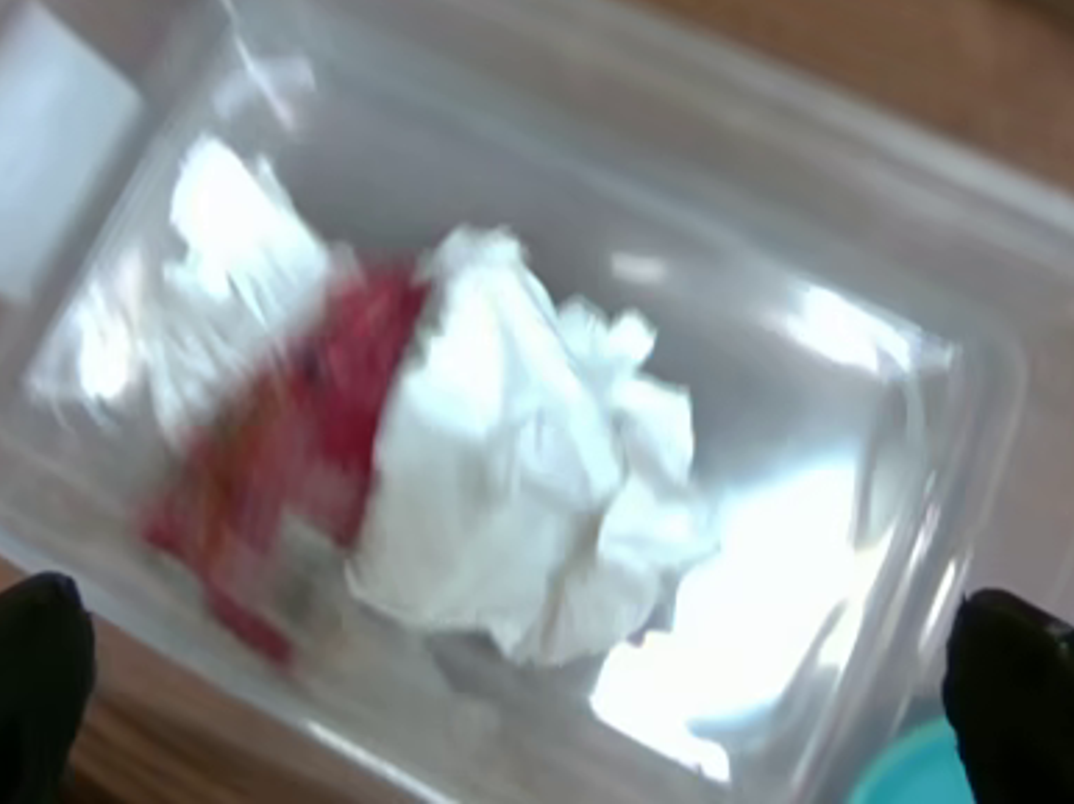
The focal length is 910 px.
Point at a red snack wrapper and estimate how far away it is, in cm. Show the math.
Pixel: (257, 513)
Edges: (209, 602), (393, 268)
Size in pixels = √((393 − 209)² + (602 − 268)²) = 381 px
Real size ≈ 12.8 cm
Depth = focal length × real size / size in pixels = 910 × 12.8 / 381 = 30.6 cm
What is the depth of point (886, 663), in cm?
29.0
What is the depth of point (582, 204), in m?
0.33
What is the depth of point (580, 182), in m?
0.33
